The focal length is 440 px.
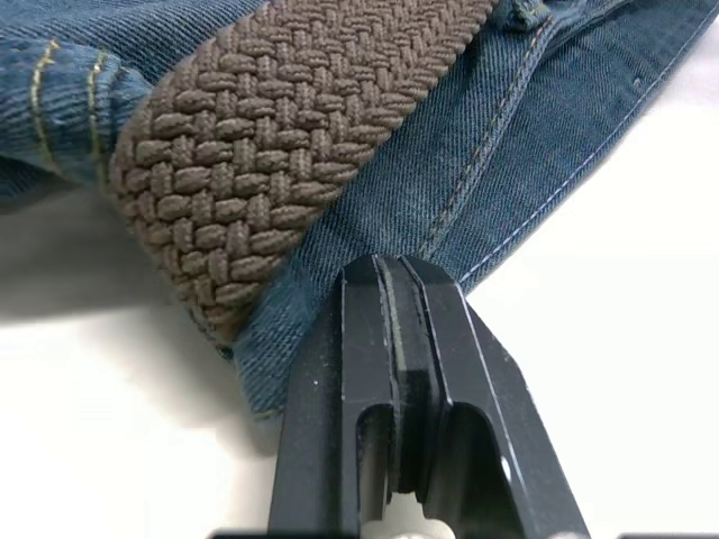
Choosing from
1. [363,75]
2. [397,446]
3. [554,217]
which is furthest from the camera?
[554,217]

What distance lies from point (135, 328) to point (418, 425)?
0.068 meters

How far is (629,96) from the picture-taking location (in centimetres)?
15.0

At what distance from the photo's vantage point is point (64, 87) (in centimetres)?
7.7

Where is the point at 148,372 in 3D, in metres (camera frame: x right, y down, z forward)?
(-0.043, 0.022, 0.093)

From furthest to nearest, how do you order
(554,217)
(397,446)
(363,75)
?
(554,217), (363,75), (397,446)

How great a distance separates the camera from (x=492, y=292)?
10.9cm

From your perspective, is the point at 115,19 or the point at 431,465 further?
the point at 115,19

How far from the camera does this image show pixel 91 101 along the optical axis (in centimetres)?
7.7

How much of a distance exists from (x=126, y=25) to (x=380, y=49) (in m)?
0.051

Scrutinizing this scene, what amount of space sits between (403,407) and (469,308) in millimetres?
19

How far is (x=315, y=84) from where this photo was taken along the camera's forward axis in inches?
3.18

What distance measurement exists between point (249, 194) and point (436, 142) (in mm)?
59

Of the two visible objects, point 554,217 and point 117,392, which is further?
point 554,217

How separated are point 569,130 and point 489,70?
0.036 m

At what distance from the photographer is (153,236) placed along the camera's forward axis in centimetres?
7.5

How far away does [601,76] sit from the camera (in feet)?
0.494

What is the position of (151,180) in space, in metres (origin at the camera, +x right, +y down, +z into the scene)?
(-0.034, -0.015, 0.073)

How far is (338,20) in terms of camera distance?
9.0 cm

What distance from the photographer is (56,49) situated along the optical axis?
0.263ft

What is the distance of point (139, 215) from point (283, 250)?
0.026 m

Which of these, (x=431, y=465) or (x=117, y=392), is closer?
(x=431, y=465)

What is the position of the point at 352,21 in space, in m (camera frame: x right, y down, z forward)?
(-0.001, -0.051, 0.091)
